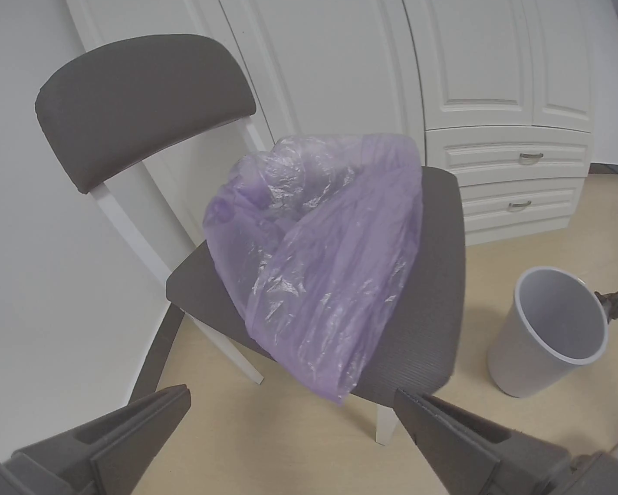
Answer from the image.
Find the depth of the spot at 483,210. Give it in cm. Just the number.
68.3
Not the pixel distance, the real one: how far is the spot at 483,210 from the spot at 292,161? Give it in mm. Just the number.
720
